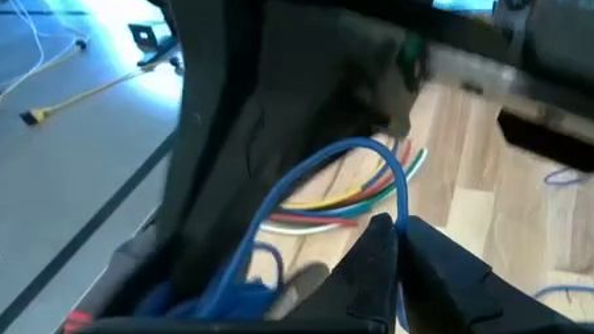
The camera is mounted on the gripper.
(1) How far does the camera sit from the point at 296,147?
[a] 0.226m [b] 0.128m
Solution: b
(2) depth of the point at 433,299
[a] 0.069m [b] 0.034m
Solution: a
(3) Which of the point at 593,299 and the point at 279,1 is at the greater distance from the camera?
[a] the point at 279,1 [b] the point at 593,299
Solution: b
(4) Could you check which is nearer to the camera, the point at 479,107 or the point at 331,111?
[a] the point at 479,107 [b] the point at 331,111
Solution: b
